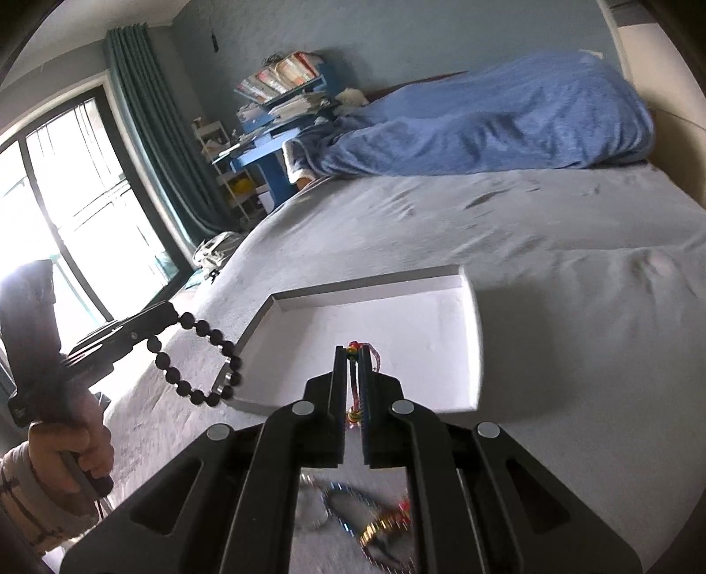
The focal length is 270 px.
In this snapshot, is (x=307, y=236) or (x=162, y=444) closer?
(x=162, y=444)

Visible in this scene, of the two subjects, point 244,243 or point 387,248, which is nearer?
point 387,248

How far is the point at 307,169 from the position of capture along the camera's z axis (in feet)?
3.234

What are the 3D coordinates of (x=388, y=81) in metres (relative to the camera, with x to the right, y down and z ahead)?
(0.237, -1.256, 1.278)

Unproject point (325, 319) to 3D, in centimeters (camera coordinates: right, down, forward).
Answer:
(-3.3, 4.0, 37.9)

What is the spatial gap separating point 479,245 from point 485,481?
0.402 metres

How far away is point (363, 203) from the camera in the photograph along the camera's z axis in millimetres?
716

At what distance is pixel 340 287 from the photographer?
37.7cm

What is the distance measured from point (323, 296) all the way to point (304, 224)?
0.408 metres

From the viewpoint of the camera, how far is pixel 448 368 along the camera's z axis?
0.246 meters

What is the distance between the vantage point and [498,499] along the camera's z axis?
0.041 meters

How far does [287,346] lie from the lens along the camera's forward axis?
1.189ft

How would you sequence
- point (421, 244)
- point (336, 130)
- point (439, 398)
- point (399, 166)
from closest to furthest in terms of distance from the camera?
1. point (439, 398)
2. point (421, 244)
3. point (399, 166)
4. point (336, 130)

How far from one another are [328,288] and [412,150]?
67.9 cm

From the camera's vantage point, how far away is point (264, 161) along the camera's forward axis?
1.778 meters

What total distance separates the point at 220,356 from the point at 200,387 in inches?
2.56

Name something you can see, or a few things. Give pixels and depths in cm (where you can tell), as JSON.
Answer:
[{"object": "shallow white box", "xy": [475, 335], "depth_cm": 23.1}, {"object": "pink cord bracelet", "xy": [353, 415]}]

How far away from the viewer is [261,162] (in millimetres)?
1755
